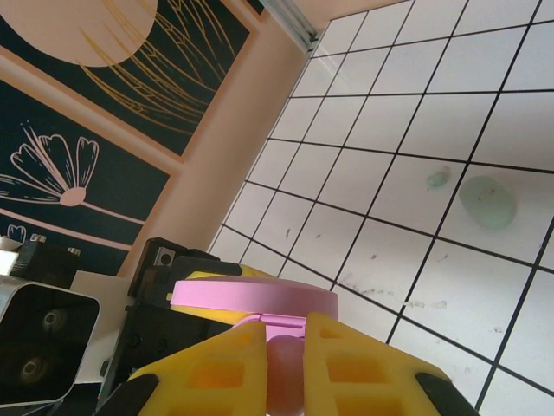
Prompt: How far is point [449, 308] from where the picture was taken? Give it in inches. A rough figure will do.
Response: 14

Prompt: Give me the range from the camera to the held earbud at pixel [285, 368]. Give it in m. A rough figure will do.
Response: 0.08

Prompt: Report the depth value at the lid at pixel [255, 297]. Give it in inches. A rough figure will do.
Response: 4

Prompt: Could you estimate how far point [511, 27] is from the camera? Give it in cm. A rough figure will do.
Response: 45

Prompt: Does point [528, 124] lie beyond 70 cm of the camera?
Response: no

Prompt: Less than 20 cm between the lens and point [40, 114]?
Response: no

